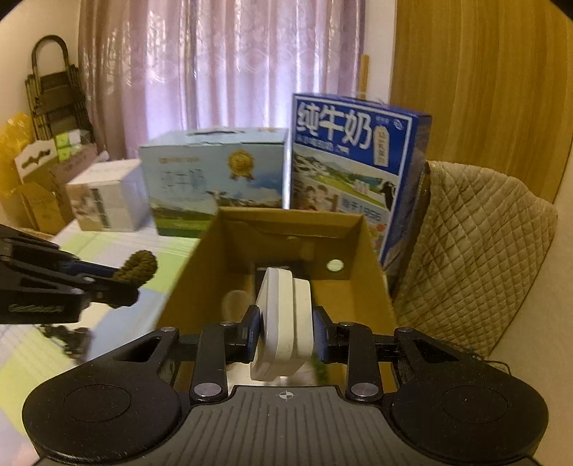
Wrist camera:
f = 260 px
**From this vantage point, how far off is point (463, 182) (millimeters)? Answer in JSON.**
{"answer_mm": 422}

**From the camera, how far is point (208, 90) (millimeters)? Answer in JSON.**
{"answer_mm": 1202}

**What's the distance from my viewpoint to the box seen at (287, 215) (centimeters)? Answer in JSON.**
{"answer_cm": 37.7}

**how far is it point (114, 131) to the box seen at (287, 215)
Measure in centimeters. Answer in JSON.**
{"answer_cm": 170.6}

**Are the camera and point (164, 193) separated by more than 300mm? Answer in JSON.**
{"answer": true}

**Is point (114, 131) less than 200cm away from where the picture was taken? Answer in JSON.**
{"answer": true}

